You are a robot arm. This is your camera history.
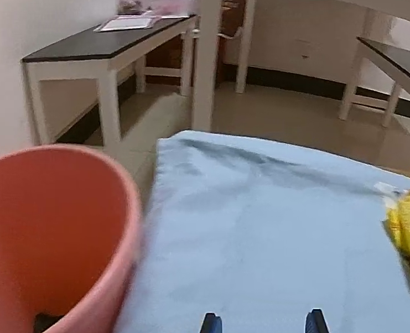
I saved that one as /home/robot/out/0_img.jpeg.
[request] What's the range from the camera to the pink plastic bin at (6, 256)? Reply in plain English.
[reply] From where the picture was taken, the pink plastic bin at (6, 256) is about 1.1 ft away.
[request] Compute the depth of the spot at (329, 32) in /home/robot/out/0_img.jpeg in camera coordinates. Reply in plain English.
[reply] Relative to the camera, the spot at (329, 32) in /home/robot/out/0_img.jpeg sits at a depth of 5.7 ft.
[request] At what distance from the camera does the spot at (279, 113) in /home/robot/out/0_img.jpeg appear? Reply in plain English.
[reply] The depth of the spot at (279, 113) in /home/robot/out/0_img.jpeg is 5.4 ft.
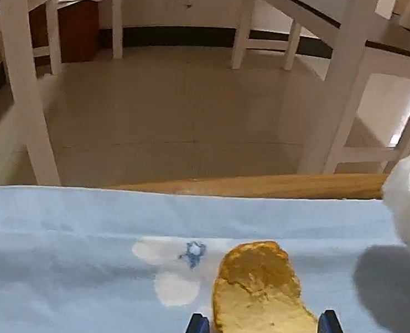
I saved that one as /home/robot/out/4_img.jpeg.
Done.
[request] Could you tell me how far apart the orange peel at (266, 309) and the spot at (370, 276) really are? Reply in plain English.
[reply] The 3D distance between the orange peel at (266, 309) and the spot at (370, 276) comes to 0.2 ft.
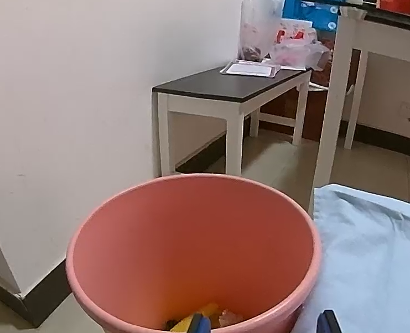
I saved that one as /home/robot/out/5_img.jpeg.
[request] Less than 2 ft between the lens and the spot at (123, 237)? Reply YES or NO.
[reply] YES
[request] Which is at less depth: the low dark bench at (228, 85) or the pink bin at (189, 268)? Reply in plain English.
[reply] Out of the low dark bench at (228, 85) and the pink bin at (189, 268), closest to the camera is the pink bin.
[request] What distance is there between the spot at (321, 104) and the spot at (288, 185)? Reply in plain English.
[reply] The segment joining the spot at (321, 104) and the spot at (288, 185) has a length of 2.0 ft.
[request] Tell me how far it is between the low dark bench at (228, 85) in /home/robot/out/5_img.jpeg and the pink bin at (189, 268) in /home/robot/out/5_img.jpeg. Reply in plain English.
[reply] Measured point to point, the low dark bench at (228, 85) in /home/robot/out/5_img.jpeg and the pink bin at (189, 268) in /home/robot/out/5_img.jpeg are 2.7 ft apart.
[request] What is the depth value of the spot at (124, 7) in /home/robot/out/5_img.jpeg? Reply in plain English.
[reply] Looking through the camera, the spot at (124, 7) in /home/robot/out/5_img.jpeg is about 2.8 ft away.
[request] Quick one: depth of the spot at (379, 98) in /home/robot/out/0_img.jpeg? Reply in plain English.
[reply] The spot at (379, 98) in /home/robot/out/0_img.jpeg is at a depth of 5.9 ft.
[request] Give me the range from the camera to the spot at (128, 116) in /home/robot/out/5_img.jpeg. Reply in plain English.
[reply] The estimated depth of the spot at (128, 116) in /home/robot/out/5_img.jpeg from the camera is 3.3 ft.
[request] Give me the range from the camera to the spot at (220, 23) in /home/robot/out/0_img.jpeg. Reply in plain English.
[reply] The spot at (220, 23) in /home/robot/out/0_img.jpeg has a depth from the camera of 5.5 ft.
